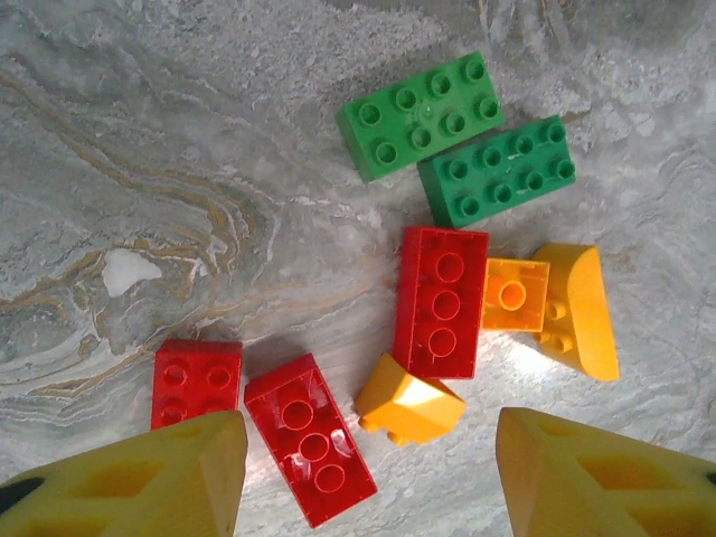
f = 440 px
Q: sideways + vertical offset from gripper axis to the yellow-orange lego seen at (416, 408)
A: 1.9 cm right / 5.6 cm down
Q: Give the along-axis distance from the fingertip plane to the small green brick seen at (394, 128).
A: 11.4 cm
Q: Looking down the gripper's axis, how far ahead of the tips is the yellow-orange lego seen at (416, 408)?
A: 6.7 cm
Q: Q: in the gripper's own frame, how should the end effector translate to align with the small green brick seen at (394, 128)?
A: 1.0 cm right / 4.7 cm up
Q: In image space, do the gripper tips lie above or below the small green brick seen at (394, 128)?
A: below
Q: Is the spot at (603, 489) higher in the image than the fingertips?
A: no
